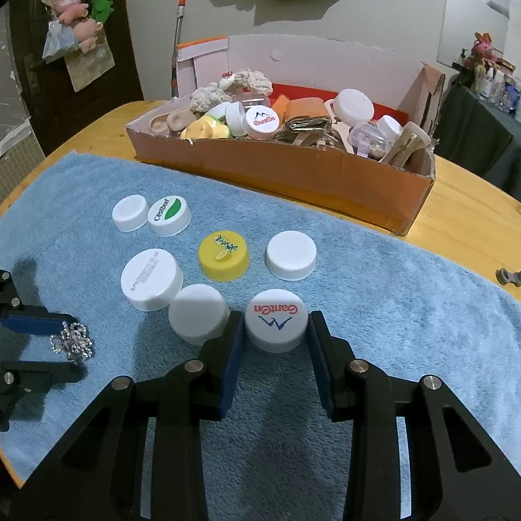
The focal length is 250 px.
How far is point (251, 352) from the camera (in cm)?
11.7
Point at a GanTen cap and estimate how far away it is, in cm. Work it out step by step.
Position in the image: (276, 326)
Opposite edges: (276, 288), (276, 353)
Apparent span = 353 - 288 = 65 px
Actual span ≈ 3.2 cm
Depth = focal length · actual span / apparent span = 250 · 3.2 / 65 = 12.3 cm
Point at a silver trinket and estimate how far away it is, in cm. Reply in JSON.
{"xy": [73, 343], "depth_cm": 10.2}
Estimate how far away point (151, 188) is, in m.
0.195
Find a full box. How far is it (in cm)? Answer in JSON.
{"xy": [295, 176], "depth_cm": 16.3}
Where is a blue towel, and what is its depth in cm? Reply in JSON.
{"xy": [396, 312], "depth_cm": 12.7}
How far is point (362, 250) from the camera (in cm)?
15.4
